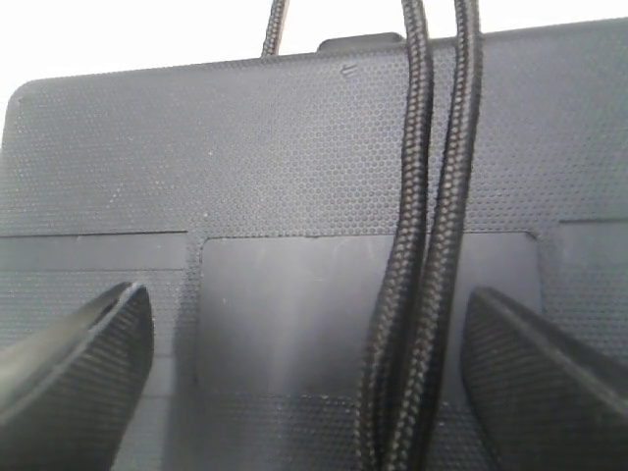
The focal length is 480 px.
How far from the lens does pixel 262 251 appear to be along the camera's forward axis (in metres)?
0.143

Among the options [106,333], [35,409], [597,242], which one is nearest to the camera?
[35,409]

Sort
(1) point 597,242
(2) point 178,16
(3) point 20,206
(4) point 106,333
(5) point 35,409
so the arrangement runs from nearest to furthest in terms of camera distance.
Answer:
1. (5) point 35,409
2. (4) point 106,333
3. (1) point 597,242
4. (3) point 20,206
5. (2) point 178,16

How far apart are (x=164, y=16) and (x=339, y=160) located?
145 mm

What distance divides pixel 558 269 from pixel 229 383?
9.4cm

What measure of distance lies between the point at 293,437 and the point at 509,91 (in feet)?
0.370

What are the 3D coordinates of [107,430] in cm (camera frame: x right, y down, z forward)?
(-4.1, 4.4, 9.8)

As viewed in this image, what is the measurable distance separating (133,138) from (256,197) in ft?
0.163

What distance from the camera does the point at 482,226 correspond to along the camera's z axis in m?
0.131

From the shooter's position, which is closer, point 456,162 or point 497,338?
point 497,338

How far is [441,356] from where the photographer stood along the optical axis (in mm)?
124

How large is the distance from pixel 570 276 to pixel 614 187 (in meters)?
0.026

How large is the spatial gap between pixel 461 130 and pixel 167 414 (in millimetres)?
116

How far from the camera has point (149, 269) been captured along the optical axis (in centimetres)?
15.0

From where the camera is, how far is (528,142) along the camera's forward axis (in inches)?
5.30

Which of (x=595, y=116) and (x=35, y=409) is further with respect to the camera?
(x=595, y=116)

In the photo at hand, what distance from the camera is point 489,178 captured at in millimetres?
135

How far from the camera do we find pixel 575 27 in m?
0.139

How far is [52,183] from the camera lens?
0.166 metres

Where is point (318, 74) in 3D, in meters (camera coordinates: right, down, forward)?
(0.002, -0.044, 0.153)

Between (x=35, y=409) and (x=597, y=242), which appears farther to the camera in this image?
(x=597, y=242)

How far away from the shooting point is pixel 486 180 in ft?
0.442

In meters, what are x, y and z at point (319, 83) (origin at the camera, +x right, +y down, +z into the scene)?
(0.002, -0.041, 0.152)
